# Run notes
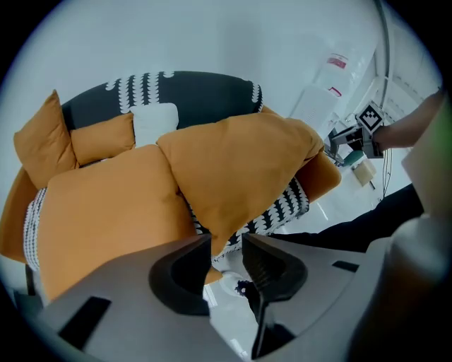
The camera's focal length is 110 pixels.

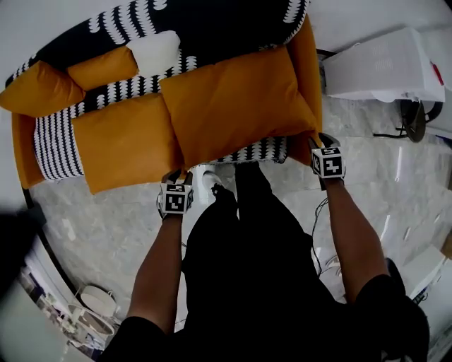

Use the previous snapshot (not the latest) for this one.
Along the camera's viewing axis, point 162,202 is 17 centimeters out.
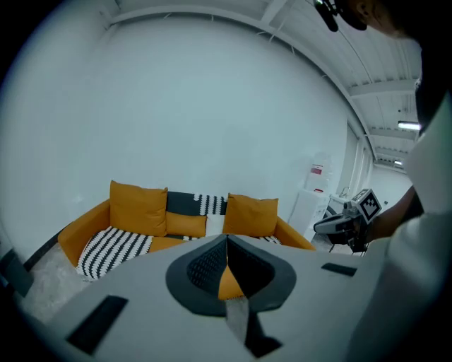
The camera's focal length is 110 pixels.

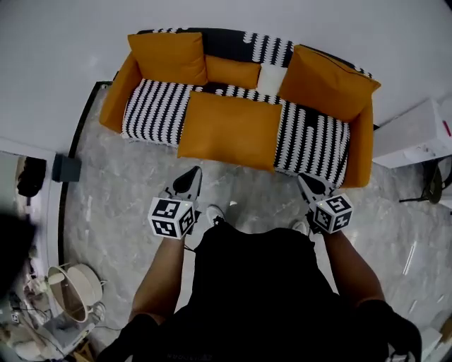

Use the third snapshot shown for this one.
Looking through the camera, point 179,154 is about 85 centimeters away.
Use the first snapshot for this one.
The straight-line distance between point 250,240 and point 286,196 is 38 centimeters.
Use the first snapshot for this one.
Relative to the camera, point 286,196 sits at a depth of 39 centimeters.
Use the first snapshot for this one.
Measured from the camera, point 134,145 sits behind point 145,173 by 18 centimeters.
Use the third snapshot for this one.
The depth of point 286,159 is 108 centimeters.
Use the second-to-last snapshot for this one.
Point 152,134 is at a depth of 75 centimeters.
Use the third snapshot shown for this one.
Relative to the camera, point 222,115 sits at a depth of 84 centimeters.
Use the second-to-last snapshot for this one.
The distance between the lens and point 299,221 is 114 centimeters.
